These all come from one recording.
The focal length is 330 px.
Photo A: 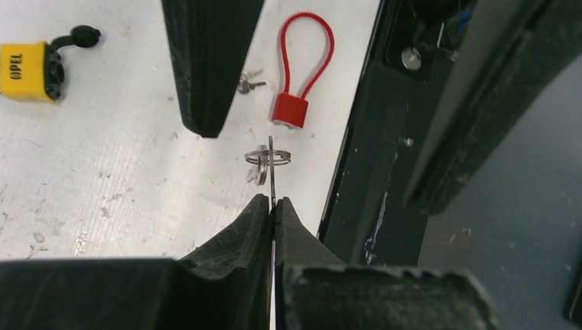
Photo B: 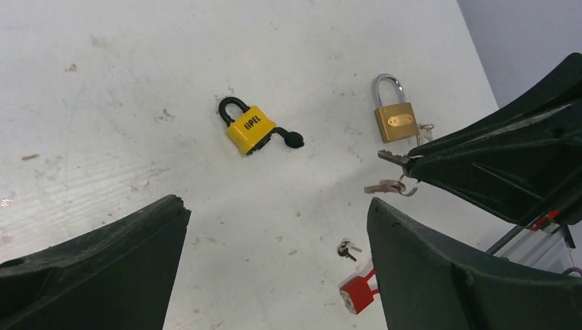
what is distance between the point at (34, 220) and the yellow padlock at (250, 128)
approximately 0.215 m

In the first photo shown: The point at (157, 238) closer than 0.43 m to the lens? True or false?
true

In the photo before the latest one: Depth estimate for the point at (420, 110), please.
approximately 0.429 m

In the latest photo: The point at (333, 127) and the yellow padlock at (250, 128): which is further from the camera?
the point at (333, 127)

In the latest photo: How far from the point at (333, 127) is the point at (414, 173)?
approximately 0.239 m

